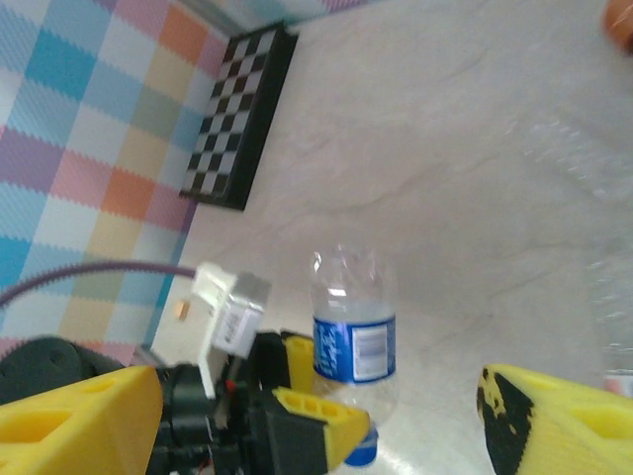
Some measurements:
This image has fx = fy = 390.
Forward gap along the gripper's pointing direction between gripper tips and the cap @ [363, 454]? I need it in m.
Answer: 0.108
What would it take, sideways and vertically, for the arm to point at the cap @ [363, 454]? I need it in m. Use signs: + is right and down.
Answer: [+0.034, +0.183]
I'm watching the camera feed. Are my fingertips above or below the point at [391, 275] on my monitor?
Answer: below
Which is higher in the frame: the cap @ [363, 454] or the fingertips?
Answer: the fingertips
